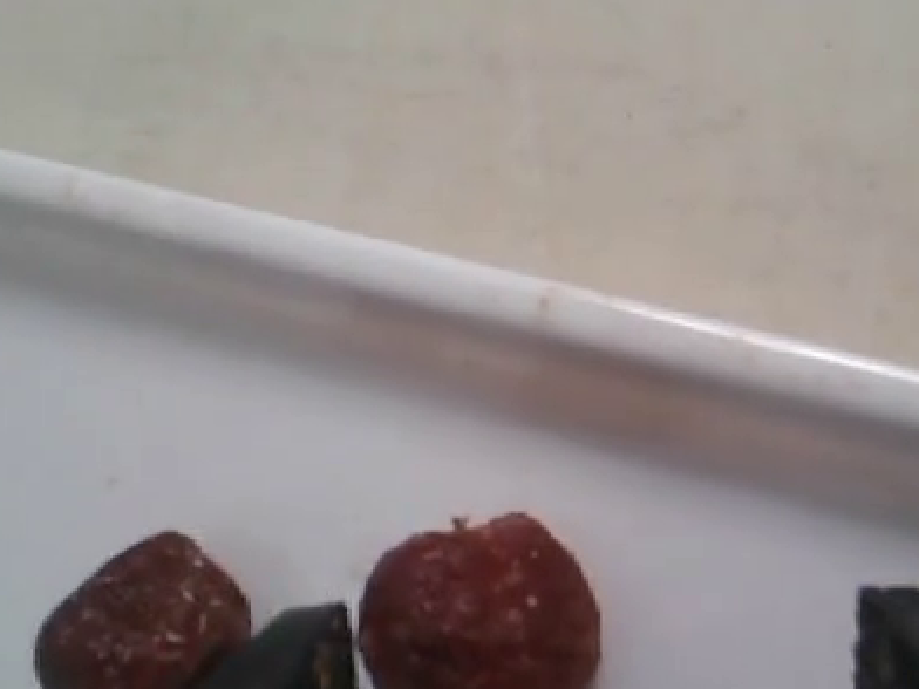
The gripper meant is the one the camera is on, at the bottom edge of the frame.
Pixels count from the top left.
Aiming the tool tip at the tray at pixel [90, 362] without moving forward requires 72 millimetres to the left and 15 millimetres up.
The axial distance from the jaws to the tray is 55 millimetres.
